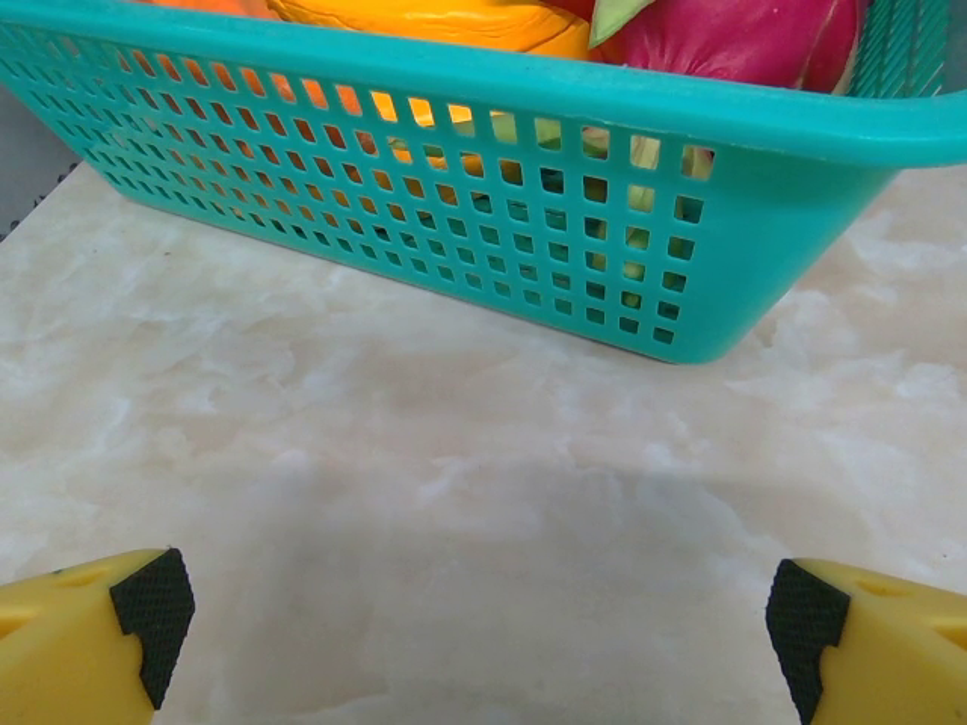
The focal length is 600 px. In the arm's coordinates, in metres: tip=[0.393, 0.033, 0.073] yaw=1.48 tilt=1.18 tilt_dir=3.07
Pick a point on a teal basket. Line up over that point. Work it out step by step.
Teal basket: at (455, 198)
Where the gripper would land: (489, 685)
Offset right in the image ≈ -0.006 m
Offset up in the image ≈ 0.112 m
Image right, in the arm's axes = (cos(yaw), sin(yaw)) = (cos(1.48), sin(1.48)) = (0.091, 0.996)
Image up, in the arm's axes = (-sin(yaw), cos(yaw)) = (-0.996, 0.091)
Move = offset right × image right + offset up × image up = -0.006 × (0.091, 0.996) + 0.112 × (-0.996, 0.091) = (-0.112, 0.004) m
Goal = tip + move = (0.393, 0.033) + (-0.112, 0.004) = (0.281, 0.037) m
Length of the move = √((-0.112)² + 0.004²) = 0.112 m
Lined up to begin with (within 0.02 m)? 0.112 ≥ 0.02, so no
